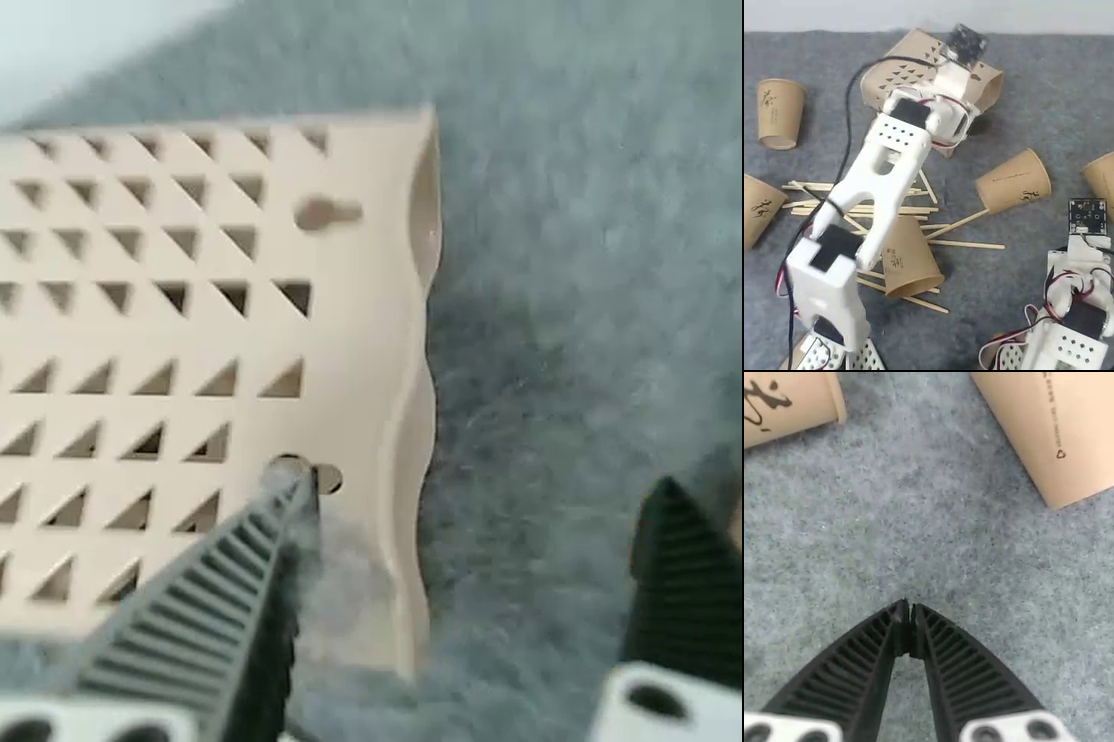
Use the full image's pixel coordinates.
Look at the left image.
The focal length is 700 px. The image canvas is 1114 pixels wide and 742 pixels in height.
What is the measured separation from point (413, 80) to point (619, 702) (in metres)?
0.181

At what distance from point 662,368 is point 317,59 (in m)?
0.134

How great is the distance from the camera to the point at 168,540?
149 mm

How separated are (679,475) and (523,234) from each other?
3.09 inches

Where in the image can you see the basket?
(178, 309)

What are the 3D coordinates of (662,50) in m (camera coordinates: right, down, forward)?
(0.083, -0.092, 0.201)

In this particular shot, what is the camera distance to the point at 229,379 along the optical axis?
0.529 feet

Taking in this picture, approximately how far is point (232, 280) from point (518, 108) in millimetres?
101

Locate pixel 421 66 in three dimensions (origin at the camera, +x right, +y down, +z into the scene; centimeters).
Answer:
(1.5, -9.0, 20.8)

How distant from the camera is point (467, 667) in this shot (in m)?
0.185

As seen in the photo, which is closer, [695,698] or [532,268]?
[695,698]

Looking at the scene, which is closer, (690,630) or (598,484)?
(690,630)

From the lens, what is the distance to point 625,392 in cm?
19.1

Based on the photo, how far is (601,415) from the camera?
0.191 meters

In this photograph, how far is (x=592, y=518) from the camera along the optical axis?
188 mm

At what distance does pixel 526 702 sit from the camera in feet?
0.602

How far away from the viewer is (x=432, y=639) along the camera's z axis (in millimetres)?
187
